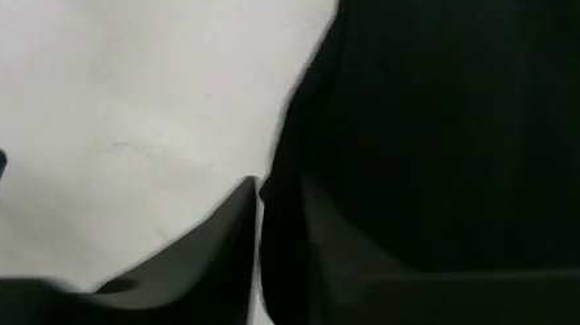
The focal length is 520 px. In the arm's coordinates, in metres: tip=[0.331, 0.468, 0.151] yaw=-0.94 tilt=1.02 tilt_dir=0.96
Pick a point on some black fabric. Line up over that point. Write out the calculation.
Black fabric: at (499, 108)
Where the gripper would land: (396, 171)
Gap right in the picture: about 0.047 m
Gap up in the picture: about 0.027 m
Picture right, in the arm's axes = (cos(yaw), sin(yaw)) = (cos(-0.94), sin(-0.94)) = (0.590, -0.808)
Picture up, in the arm's axes = (-sin(yaw), cos(yaw)) = (0.808, 0.590)
Move = gap right * picture right + gap up * picture up = 0.047 * (0.590, -0.808) + 0.027 * (0.808, 0.590) = (0.050, -0.022) m
New position = tip + move = (0.331, 0.468) + (0.050, -0.022) = (0.381, 0.446) m
Distance to move = sqrt(0.050^2 + (-0.022)^2) = 0.055 m
Lined up before moving (within 0.02 m)? 0.055 >= 0.02, so no
